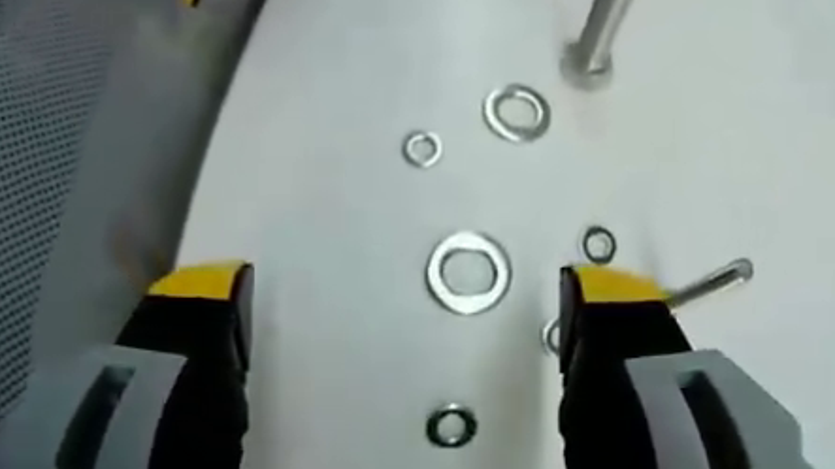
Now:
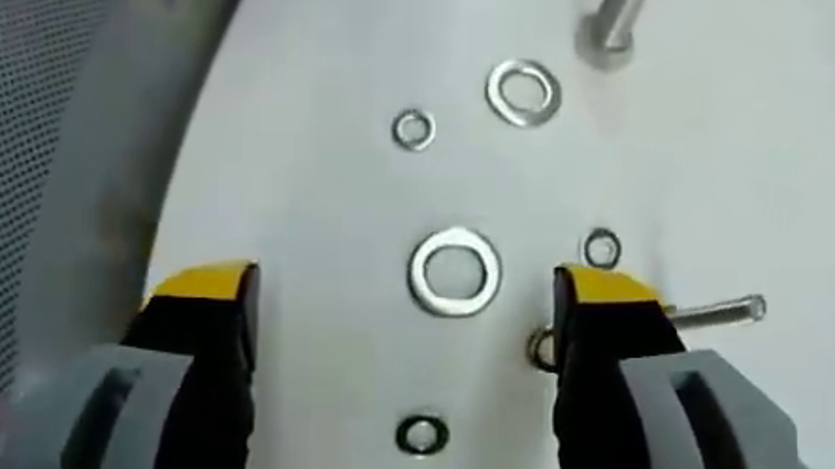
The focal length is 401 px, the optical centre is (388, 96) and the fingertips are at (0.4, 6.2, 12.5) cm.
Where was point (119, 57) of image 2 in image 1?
[132, 90]
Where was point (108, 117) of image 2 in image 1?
[122, 150]
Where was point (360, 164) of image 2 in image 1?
[372, 182]
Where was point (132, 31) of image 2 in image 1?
[143, 66]
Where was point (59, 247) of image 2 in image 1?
[79, 275]
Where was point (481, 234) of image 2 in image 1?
[489, 237]
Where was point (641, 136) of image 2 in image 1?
[625, 146]
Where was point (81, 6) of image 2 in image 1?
[98, 38]
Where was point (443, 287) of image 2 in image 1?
[459, 286]
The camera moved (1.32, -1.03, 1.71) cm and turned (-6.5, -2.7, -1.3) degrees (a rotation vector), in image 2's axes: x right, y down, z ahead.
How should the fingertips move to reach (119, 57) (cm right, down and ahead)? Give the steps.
Same point in image 1: (132, 90)
Lens distortion: too large to triangulate
Estimated depth ≈ 18.2 cm
Right of the camera ≈ -14.6 cm
Down from the camera ≈ -2.1 cm
From the fingertips = (right, down, depth) − fingertips = (-14.6, -2.1, 18.2) − (0.4, 6.2, 12.5) = (-15.0, -8.3, 5.7) cm
Is that point where the fingertips would close? no
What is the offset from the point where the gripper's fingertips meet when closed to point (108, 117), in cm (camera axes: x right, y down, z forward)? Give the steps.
Same point in image 1: (122, 150)
Lens distortion: too large to triangulate
Estimated depth ≈ 17.5 cm
Right of the camera ≈ -14.9 cm
Down from the camera ≈ 1.1 cm
From the fingertips = (right, down, depth) − fingertips = (-14.9, 1.1, 17.5) − (0.4, 6.2, 12.5) = (-15.3, -5.1, 5.0) cm
Is that point where the fingertips would close? no
